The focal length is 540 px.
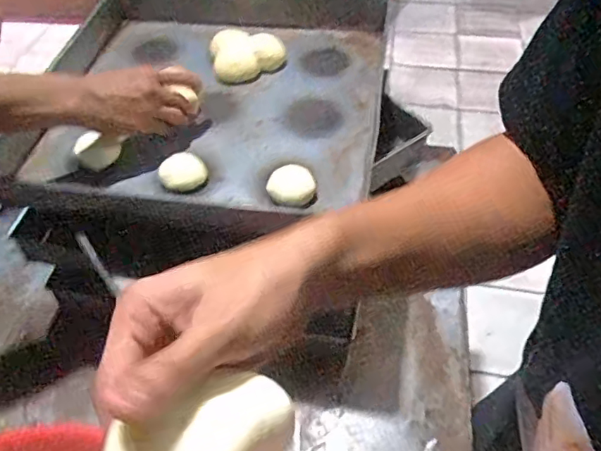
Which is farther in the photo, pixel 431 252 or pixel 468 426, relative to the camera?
pixel 468 426

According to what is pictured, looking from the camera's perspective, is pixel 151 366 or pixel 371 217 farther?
pixel 371 217

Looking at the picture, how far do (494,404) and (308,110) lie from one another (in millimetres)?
457

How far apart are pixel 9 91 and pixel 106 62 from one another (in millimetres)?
287

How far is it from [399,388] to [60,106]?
560 mm

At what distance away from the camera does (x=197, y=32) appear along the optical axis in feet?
2.835

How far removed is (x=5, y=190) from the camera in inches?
25.25

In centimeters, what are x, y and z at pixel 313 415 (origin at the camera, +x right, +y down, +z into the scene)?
(1.6, 24.8, 70.9)

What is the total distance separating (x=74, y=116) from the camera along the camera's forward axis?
2.021ft

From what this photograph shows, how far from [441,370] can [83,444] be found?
1.548ft

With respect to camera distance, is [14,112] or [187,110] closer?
[14,112]

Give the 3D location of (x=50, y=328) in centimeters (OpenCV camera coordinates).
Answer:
(-39.2, 16.0, 82.4)

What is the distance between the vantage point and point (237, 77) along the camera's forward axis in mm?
779

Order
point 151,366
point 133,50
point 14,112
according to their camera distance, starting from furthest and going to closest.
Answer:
point 133,50, point 14,112, point 151,366

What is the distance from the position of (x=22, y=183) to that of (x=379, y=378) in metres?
0.529

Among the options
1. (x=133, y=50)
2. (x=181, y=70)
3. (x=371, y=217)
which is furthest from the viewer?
(x=133, y=50)

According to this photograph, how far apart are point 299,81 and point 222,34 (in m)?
0.137

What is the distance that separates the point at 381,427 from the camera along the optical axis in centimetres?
70.7

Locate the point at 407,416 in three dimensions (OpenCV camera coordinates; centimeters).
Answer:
(14.0, 25.1, 72.2)

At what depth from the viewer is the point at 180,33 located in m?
0.871

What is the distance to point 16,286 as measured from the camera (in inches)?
33.82

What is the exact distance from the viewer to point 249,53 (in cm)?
79.9

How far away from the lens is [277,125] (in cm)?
74.1
